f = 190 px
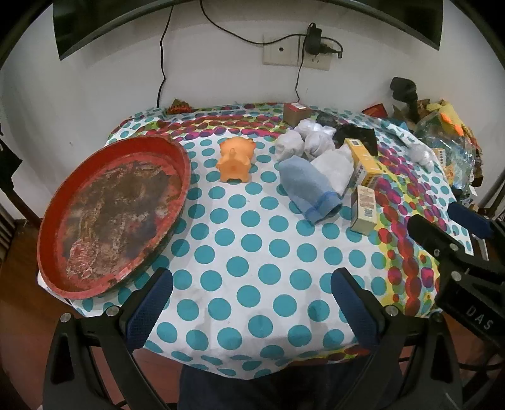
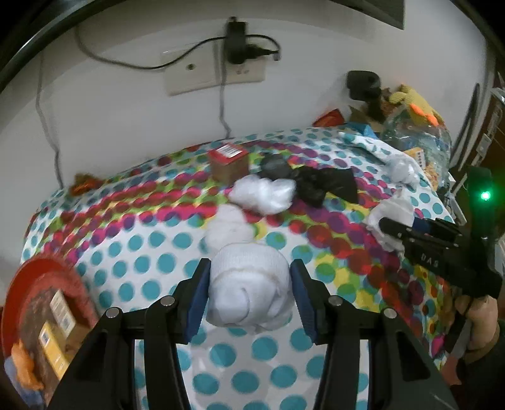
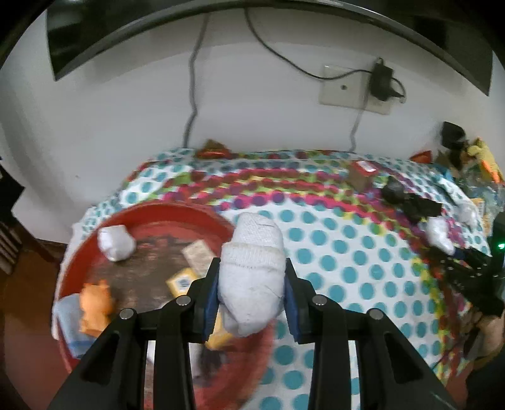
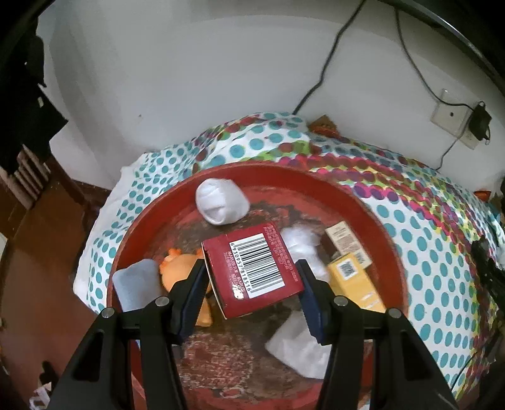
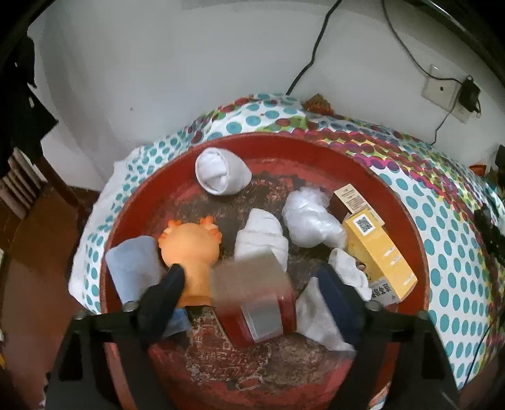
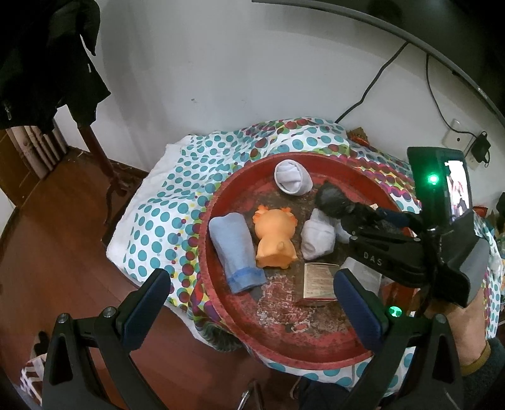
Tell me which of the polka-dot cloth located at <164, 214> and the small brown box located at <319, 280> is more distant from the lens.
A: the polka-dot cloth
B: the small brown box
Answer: A: the polka-dot cloth
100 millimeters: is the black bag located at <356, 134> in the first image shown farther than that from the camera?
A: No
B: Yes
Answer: B: Yes
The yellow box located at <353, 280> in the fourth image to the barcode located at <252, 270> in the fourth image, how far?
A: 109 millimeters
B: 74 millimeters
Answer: A: 109 millimeters
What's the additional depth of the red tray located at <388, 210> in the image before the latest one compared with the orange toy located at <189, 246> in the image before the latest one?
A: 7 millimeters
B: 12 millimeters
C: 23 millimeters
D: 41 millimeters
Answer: D: 41 millimeters
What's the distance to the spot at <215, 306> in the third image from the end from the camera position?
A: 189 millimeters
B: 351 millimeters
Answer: A: 189 millimeters
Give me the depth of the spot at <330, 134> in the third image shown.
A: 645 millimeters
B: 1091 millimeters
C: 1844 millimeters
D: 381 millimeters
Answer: D: 381 millimeters
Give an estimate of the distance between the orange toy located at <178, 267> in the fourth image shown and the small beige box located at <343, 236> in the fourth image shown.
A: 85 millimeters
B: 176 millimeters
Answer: B: 176 millimeters
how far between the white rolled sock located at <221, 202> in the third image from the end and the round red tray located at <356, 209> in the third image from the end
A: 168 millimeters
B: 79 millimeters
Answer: A: 168 millimeters
